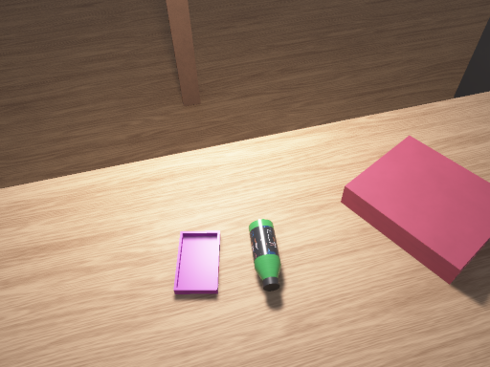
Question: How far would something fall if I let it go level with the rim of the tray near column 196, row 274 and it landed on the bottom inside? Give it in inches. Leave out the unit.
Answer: 0.5

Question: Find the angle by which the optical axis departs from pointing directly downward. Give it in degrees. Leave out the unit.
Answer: 40

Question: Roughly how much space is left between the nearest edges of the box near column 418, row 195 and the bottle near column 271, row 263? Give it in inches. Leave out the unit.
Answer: 6.5

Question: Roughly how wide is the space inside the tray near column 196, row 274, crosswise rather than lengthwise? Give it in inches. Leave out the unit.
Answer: 2.7

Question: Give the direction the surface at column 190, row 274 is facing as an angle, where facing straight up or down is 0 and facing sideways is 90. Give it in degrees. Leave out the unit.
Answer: 0

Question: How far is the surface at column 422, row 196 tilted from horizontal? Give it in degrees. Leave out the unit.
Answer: 0

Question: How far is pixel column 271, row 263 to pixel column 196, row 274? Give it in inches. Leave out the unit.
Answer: 5.7

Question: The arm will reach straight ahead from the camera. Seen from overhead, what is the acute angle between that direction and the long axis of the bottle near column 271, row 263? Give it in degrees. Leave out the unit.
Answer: 6

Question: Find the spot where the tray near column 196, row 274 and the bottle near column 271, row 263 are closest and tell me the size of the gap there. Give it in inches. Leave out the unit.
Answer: 2.3

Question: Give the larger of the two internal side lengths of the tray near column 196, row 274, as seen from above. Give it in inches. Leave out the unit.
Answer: 4.6

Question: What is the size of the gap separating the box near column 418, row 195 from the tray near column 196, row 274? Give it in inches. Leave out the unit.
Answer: 10.5

